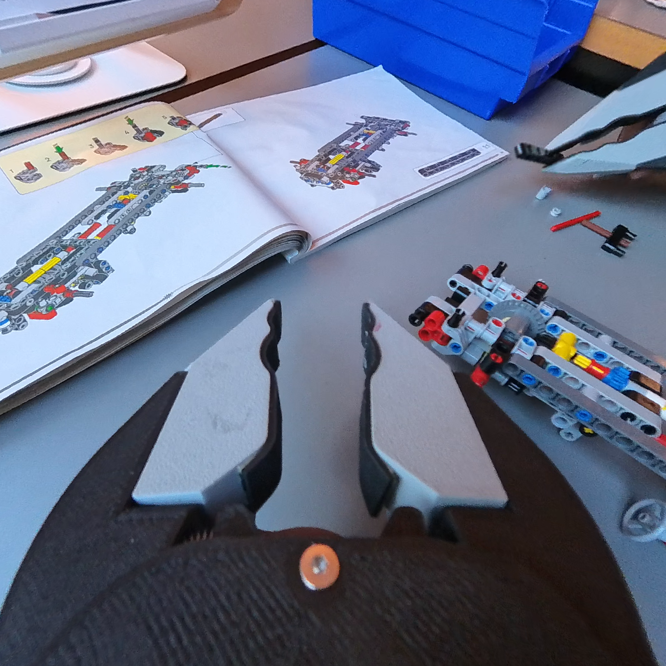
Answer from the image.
Q: How far into the scene is the booklet @ (141, 239), counting from the camera? A rough figure will do.
A: Roughly 20 centimetres.
Q: Point (536, 239) — depth? A rough figure will do.
A: Somewhere near 28 centimetres.
Q: Who's closer to the camera, point (549, 246) or point (527, 105)?
A: Looks like point (549, 246).
Q: Please report the distance between the lens and point (384, 253). A rough figure will do.
A: Close to 25 centimetres.
Q: Between the booklet @ (141, 239) and point (216, 361), how far is it? A rough figure will do.
A: That's roughly 14 centimetres.
Q: From where this photo was taken, how far away is point (435, 99)? A rough figure will do.
A: Its depth is about 40 centimetres.
